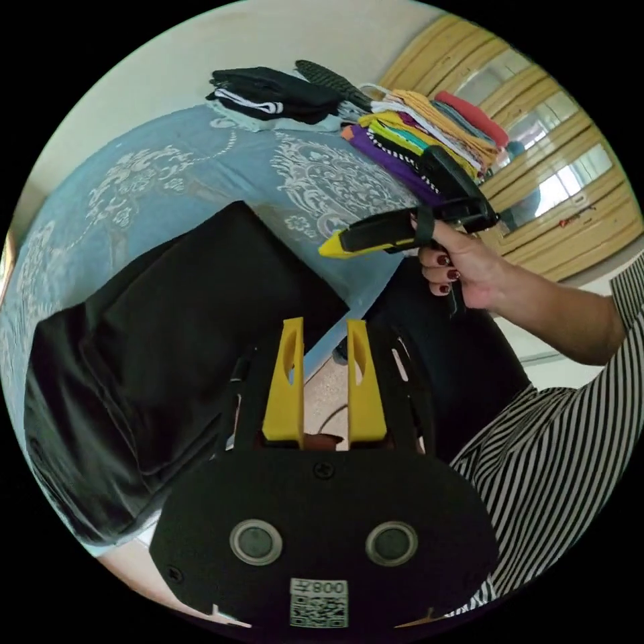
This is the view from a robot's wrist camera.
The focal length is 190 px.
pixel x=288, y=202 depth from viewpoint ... 348 millimeters
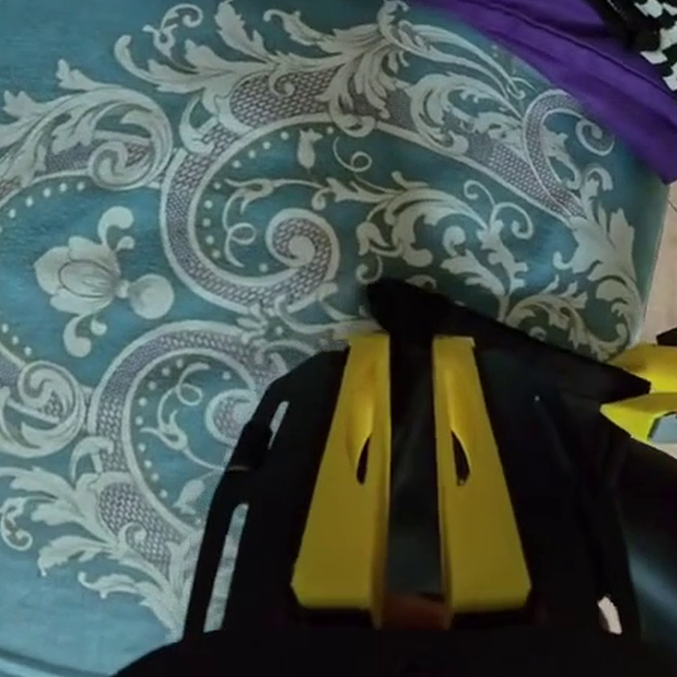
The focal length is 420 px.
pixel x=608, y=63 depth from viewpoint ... 214 millimeters
